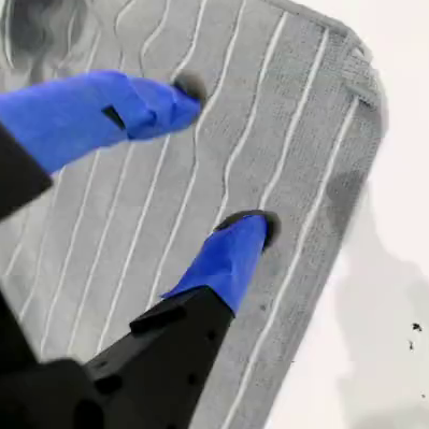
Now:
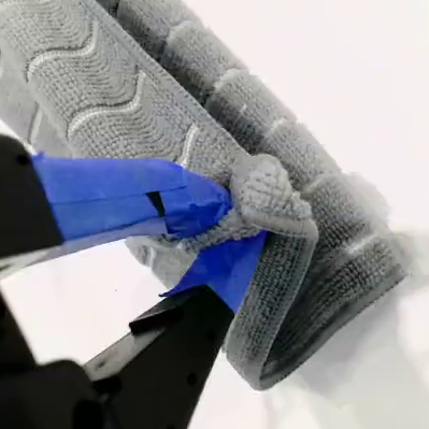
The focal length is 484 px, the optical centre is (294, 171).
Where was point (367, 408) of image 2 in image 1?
out of view
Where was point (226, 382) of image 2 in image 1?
out of view
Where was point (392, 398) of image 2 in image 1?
out of view
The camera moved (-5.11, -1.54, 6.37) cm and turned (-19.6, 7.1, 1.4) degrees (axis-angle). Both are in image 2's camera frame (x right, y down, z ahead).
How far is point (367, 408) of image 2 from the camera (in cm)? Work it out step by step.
Match in image 1: out of view, so can't triangulate
Depth by eye: about 20.4 cm
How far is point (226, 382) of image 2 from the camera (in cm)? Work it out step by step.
Match in image 1: out of view, so can't triangulate
Depth by eye: about 23.1 cm
